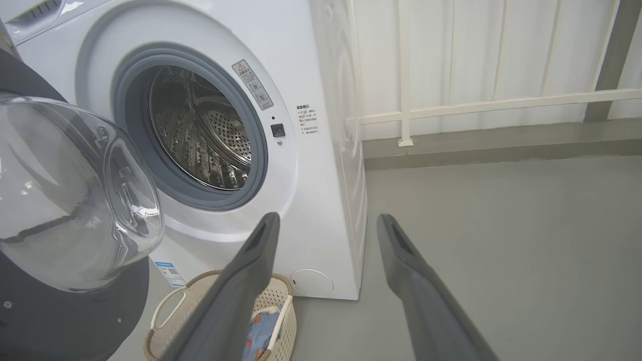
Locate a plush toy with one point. I can't spot any plush toy.
